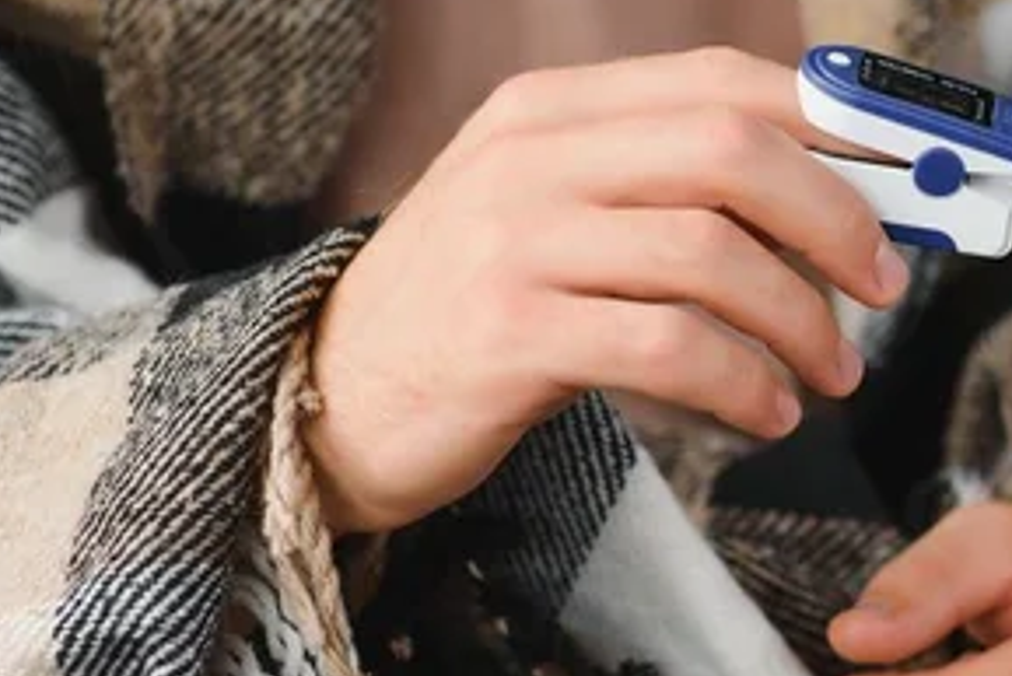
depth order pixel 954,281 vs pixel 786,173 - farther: pixel 954,281
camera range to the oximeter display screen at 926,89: 85 cm
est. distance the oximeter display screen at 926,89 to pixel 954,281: 35 cm
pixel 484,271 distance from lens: 84 cm
